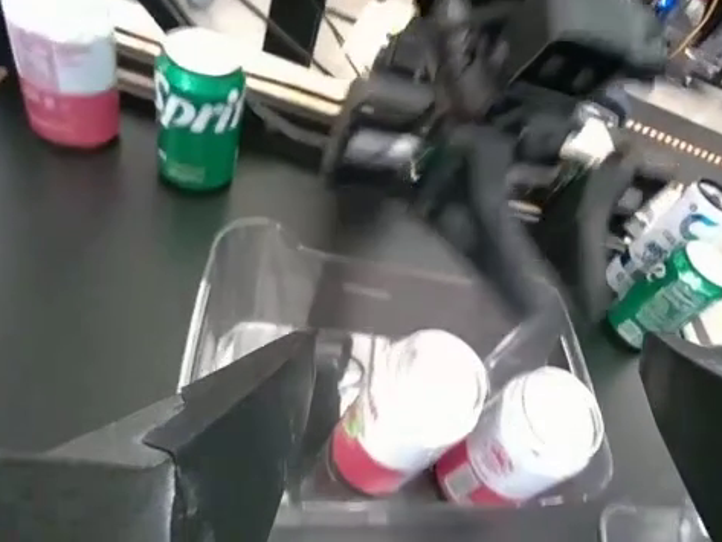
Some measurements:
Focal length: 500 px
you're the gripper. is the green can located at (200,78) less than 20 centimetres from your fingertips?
nope
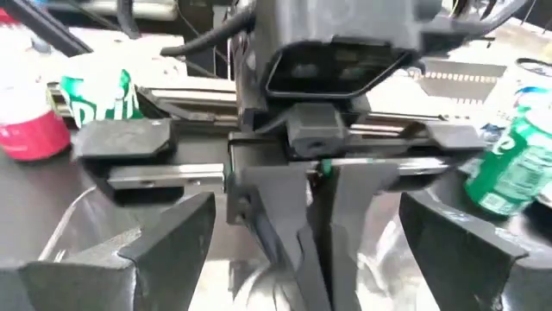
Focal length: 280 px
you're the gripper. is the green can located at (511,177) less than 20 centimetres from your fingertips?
nope
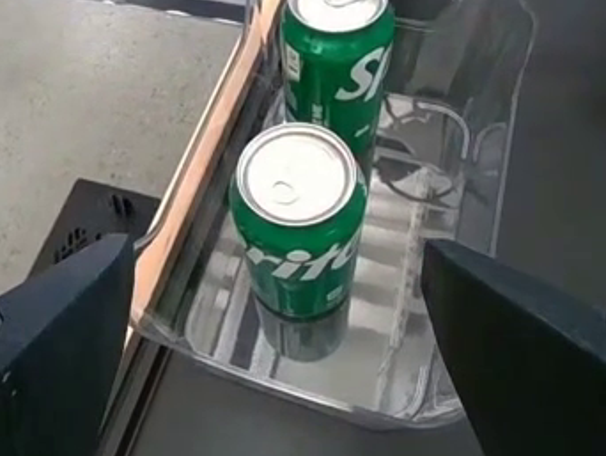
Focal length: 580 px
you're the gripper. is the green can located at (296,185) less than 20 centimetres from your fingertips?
yep
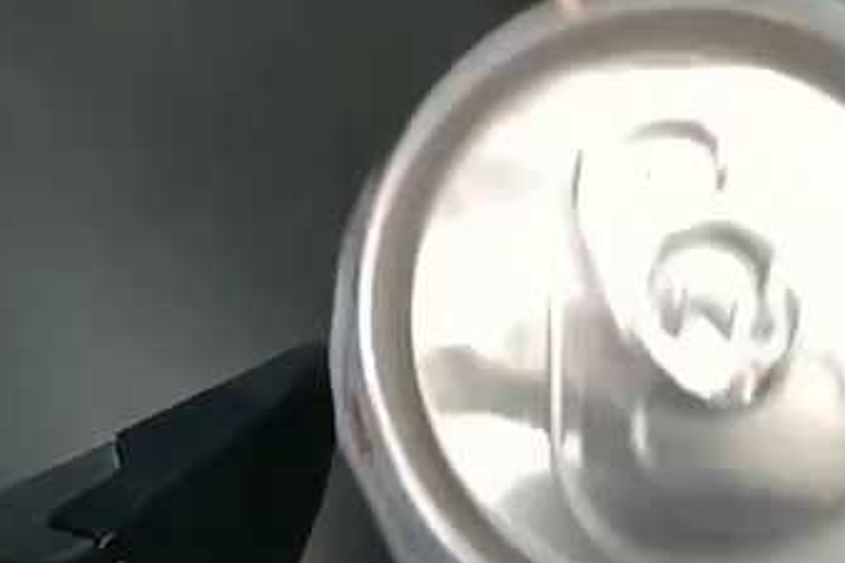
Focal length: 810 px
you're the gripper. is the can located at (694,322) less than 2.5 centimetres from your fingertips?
nope
